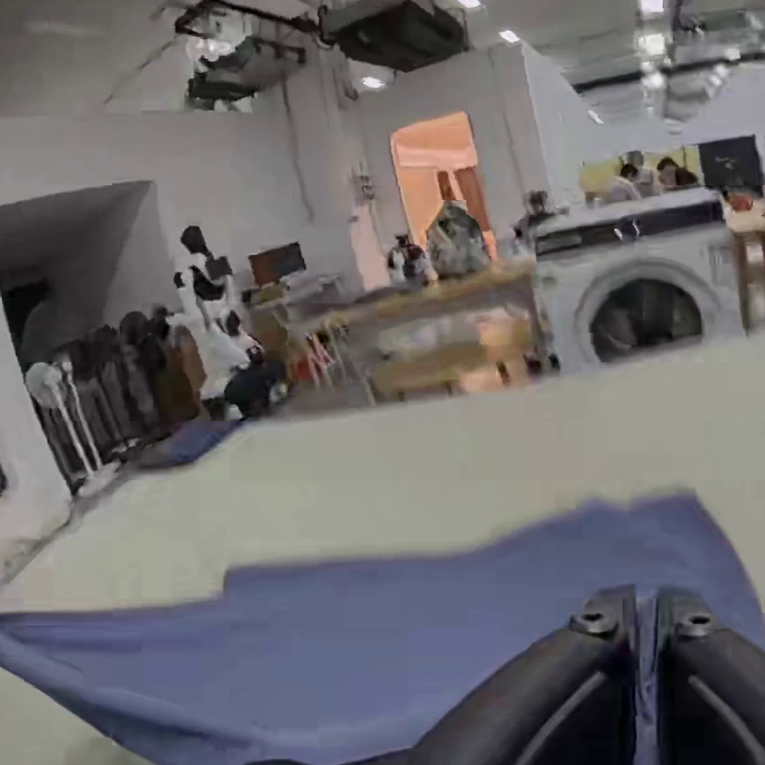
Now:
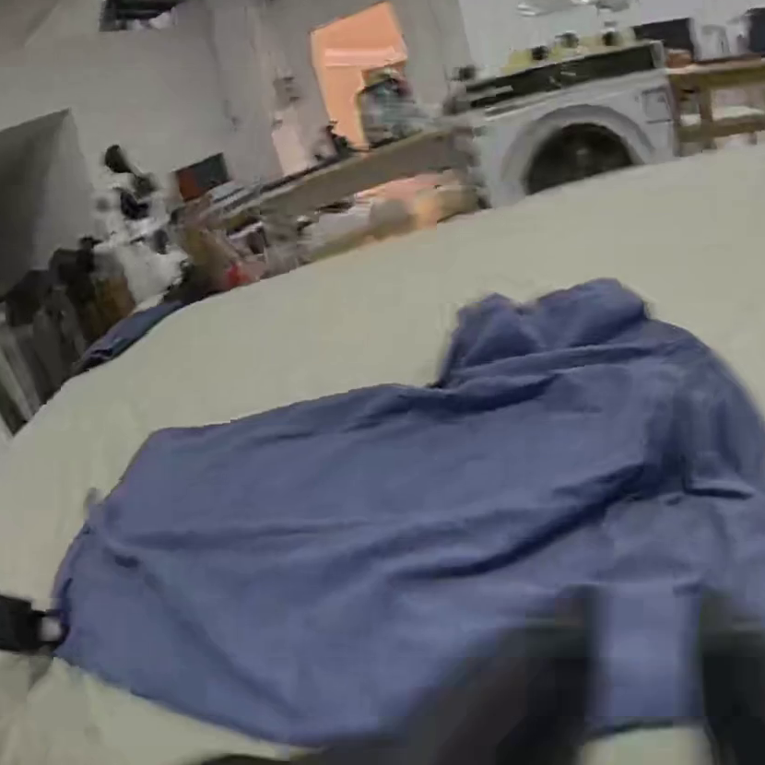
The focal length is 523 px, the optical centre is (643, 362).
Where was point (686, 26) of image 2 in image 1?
[751, 142]
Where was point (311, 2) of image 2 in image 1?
[389, 104]
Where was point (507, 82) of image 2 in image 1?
[576, 233]
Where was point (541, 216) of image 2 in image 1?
[603, 397]
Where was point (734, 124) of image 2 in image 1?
out of view
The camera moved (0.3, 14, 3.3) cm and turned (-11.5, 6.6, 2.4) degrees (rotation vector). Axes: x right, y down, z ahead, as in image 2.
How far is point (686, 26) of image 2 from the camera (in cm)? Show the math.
In image 1: (751, 142)
Lens distortion: too large to triangulate
Depth by eye ≈ 713.8 cm
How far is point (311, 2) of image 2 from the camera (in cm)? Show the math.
In image 1: (389, 104)
Lens distortion: too large to triangulate
Depth by eye ≈ 457.4 cm
